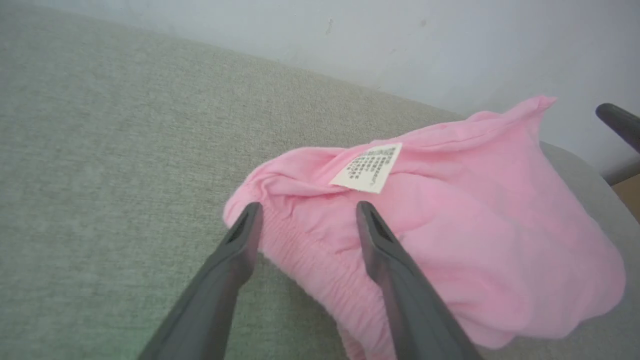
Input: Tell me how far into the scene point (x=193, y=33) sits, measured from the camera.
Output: I'd say 33.6 cm.
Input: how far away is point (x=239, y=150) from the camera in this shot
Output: 15.2 cm.
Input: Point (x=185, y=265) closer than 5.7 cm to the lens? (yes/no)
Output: no
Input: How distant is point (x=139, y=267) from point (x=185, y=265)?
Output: They're about 1.7 cm apart.
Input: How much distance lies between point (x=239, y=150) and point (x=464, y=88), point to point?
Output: Looks like 45.2 cm.
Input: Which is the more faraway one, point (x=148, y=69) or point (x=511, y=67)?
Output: Point (x=511, y=67), it's more distant.
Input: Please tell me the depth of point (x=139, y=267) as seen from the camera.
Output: 9.8 cm or so.
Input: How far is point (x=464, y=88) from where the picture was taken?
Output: It's 44.7 cm away.
